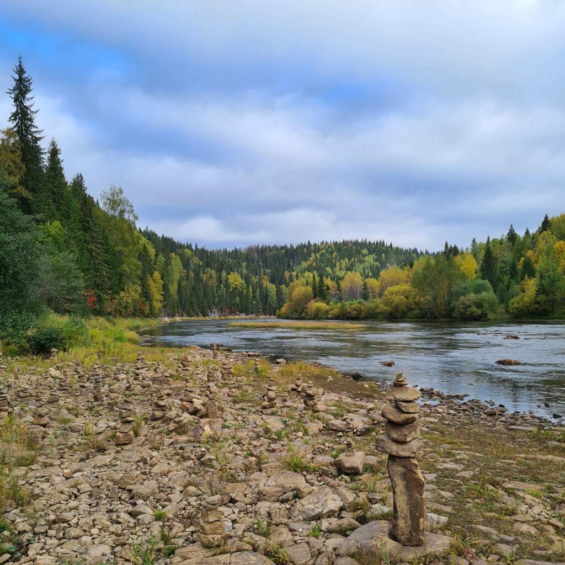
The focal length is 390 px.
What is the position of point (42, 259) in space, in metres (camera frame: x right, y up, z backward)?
(-19.06, 1.82, -30.66)

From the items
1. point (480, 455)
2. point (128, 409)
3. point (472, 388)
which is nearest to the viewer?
point (480, 455)

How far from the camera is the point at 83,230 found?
5619 centimetres

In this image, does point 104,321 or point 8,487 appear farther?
point 104,321

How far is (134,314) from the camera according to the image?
77062 millimetres

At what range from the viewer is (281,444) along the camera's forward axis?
8.95 m

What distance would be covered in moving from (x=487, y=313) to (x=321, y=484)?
8354 centimetres

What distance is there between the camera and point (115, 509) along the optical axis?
5809mm

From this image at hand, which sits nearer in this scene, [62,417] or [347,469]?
[347,469]

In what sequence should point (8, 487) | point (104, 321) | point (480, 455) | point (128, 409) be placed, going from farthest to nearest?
point (104, 321)
point (128, 409)
point (480, 455)
point (8, 487)

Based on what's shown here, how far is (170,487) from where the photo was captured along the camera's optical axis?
6648mm

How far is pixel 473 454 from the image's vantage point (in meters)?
8.77

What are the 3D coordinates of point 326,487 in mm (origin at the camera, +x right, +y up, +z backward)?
(751, -3466, -6520)

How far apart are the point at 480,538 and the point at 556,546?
0.84 meters

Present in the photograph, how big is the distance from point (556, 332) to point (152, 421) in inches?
2066

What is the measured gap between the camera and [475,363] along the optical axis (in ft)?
90.4

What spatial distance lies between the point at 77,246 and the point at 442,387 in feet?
147

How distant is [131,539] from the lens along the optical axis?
504 cm

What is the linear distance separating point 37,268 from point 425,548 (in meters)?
26.8

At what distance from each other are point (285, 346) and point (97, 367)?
25791 millimetres

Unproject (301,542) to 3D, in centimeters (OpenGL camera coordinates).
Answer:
(24, -332, -493)

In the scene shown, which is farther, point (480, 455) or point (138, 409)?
point (138, 409)

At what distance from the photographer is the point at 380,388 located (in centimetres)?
1970
